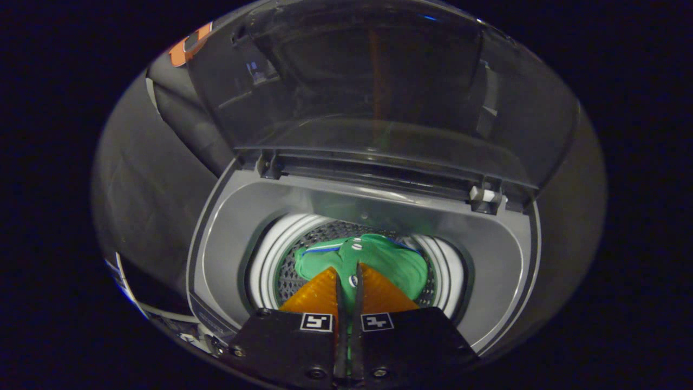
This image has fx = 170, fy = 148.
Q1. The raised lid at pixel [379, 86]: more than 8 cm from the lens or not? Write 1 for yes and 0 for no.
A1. 1

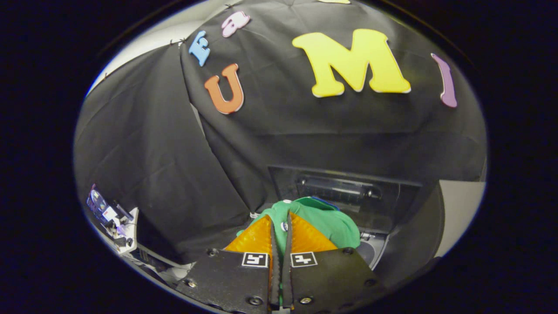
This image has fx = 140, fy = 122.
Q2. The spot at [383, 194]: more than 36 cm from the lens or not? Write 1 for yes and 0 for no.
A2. 0

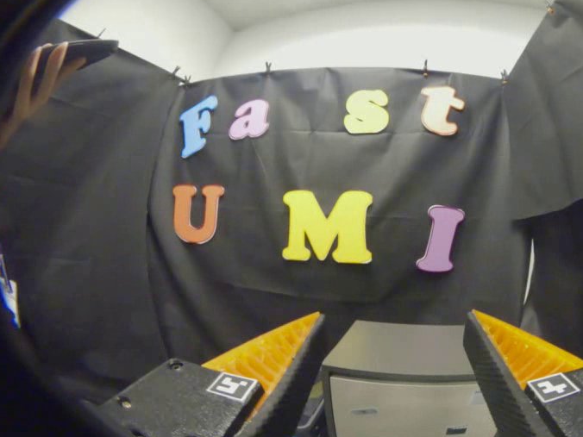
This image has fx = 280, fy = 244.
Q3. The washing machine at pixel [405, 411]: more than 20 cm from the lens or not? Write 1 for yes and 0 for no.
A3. 1

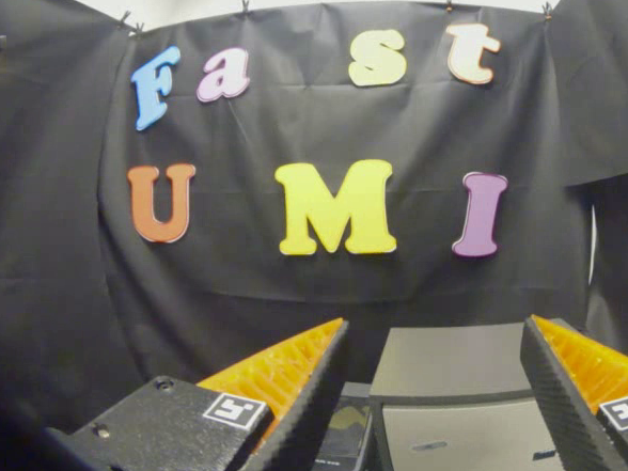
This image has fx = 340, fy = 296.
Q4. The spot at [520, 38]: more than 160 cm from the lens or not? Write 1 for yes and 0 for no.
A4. 0

